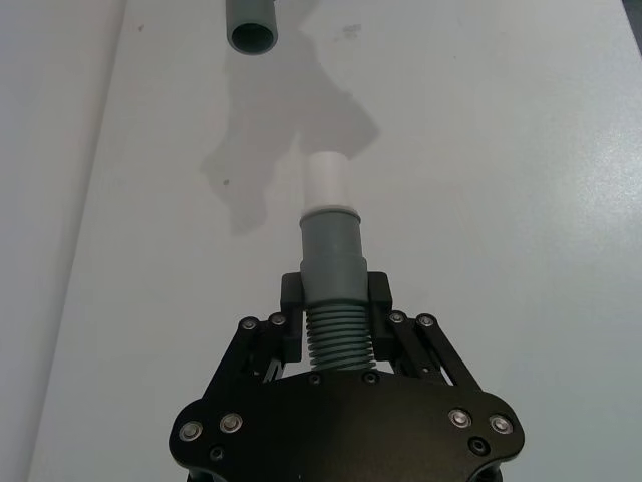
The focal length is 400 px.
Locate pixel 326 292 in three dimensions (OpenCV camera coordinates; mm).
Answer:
(3, 21, 163)

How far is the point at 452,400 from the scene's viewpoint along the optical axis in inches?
4.74

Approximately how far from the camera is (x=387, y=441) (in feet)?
0.352

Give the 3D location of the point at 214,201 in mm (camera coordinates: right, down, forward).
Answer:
(-99, -38, 367)

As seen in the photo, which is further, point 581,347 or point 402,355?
point 581,347

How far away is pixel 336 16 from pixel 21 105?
0.341 meters

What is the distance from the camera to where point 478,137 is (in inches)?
12.82

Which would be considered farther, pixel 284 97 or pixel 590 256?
pixel 284 97

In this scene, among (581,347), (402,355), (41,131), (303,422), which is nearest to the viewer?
(303,422)

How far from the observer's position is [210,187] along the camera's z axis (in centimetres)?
37.6

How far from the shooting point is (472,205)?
30.9cm

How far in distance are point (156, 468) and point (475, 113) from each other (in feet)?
1.205

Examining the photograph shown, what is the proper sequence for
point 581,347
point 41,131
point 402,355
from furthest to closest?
1. point 41,131
2. point 581,347
3. point 402,355

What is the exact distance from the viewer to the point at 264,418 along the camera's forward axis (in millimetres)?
114

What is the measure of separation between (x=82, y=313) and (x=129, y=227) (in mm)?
87

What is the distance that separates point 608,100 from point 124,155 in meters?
0.453

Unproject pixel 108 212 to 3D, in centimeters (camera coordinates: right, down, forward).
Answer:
(-20.9, -3.0, 38.8)

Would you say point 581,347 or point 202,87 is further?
point 202,87

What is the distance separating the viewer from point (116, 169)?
1.356 feet

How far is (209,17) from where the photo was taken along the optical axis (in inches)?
19.36

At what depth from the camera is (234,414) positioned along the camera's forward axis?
11.5 centimetres

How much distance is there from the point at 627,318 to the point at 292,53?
381 mm
